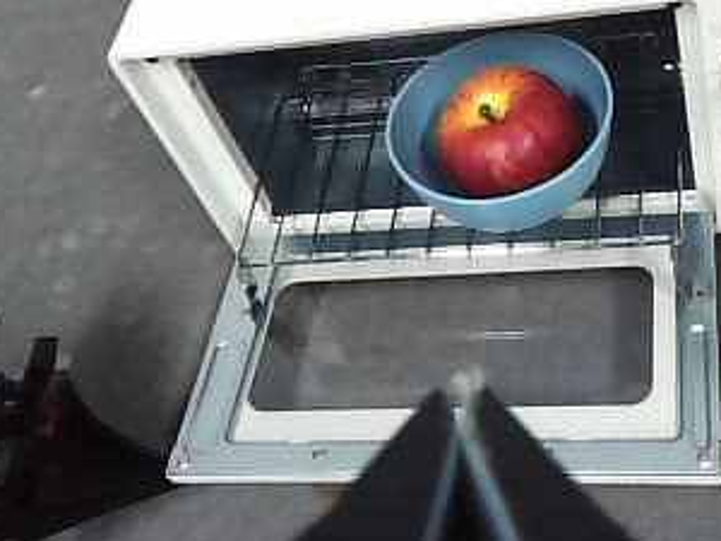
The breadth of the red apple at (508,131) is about 6.8 cm.
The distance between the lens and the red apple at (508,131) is 53.2 cm.
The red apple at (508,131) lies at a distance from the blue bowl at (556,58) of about 4.9 cm.
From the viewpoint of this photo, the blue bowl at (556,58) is 55.0 cm away.
